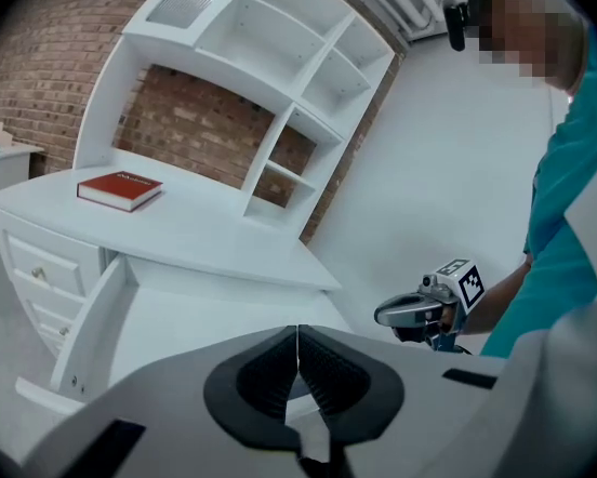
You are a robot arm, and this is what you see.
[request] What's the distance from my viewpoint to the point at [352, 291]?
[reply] 87.7 cm
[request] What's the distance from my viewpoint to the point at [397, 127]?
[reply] 83.7 cm
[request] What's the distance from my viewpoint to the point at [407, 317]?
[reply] 20.3 cm
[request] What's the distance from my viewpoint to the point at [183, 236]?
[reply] 33.1 cm
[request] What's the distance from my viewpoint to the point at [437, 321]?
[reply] 19.3 cm
